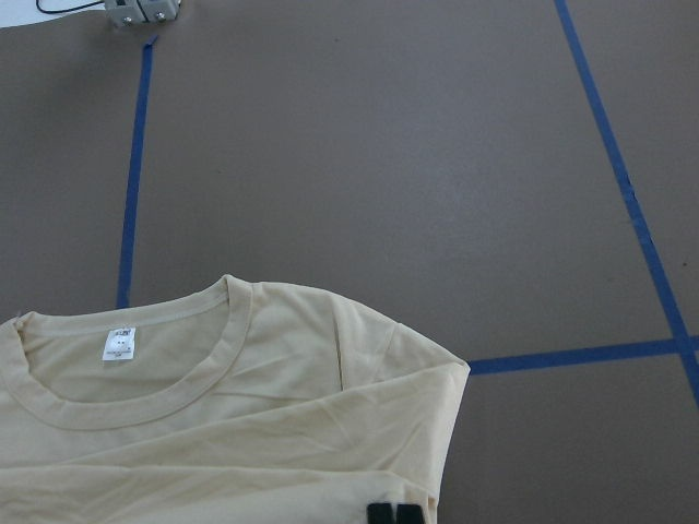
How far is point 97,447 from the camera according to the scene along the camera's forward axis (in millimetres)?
334

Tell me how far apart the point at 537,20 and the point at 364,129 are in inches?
7.98

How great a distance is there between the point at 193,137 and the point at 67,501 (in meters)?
0.29

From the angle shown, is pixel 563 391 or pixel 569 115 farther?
pixel 569 115

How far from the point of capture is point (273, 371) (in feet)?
1.16

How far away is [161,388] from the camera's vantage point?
0.35 metres

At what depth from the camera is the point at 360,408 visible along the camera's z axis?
336 millimetres

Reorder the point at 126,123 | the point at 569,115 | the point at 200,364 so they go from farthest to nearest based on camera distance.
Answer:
1. the point at 126,123
2. the point at 569,115
3. the point at 200,364

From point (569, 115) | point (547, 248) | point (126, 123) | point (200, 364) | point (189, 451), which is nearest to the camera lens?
point (189, 451)

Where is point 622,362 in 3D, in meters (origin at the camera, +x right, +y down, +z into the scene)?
(0.182, 0.069, 0.339)

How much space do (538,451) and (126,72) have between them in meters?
0.48

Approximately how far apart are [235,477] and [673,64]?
1.597 ft

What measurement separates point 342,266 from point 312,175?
88 mm

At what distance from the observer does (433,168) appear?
41.5 cm

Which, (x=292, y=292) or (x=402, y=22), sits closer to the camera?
(x=292, y=292)

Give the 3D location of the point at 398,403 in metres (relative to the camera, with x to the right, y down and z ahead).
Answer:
(0.031, 0.095, 0.334)

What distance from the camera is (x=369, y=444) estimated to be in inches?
12.87

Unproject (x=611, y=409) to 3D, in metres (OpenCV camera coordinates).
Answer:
(0.169, 0.097, 0.327)

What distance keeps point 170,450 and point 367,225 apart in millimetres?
211

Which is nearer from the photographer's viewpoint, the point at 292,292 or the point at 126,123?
the point at 292,292

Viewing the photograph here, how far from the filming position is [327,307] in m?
0.37

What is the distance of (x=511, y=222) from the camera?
389mm

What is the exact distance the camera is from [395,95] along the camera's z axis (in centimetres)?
44.9
